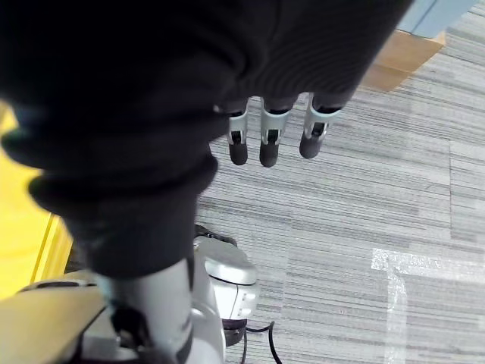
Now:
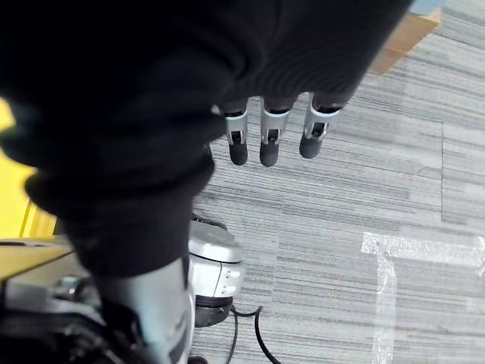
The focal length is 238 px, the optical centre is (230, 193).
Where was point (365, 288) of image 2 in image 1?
[376, 305]
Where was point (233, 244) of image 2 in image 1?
[246, 265]
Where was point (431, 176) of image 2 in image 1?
[440, 192]
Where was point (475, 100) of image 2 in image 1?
[481, 117]
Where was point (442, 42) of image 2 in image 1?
[447, 60]
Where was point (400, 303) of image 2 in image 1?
[411, 321]
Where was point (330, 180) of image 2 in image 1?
[339, 195]
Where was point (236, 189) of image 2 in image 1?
[245, 204]
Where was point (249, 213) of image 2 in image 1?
[259, 228]
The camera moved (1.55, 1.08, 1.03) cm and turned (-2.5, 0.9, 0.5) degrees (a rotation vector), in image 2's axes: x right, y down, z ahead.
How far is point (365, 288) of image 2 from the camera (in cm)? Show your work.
Same point in image 1: (376, 305)
Lens distortion: small
Without the rotation = (376, 305) rotated by (2.5, -0.9, -0.5) degrees = (369, 290)
Shift in x = 369 − 365 = 4 px, too small to triangulate
Depth ≈ 62.0 cm
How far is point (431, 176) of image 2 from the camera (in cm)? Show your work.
Same point in image 1: (440, 192)
Lens distortion: small
Without the rotation = (440, 192) rotated by (2.5, -0.9, -0.5) degrees = (434, 180)
Shift in y = 180 − 176 = 4 px, too small to triangulate
Depth ≈ 68.6 cm
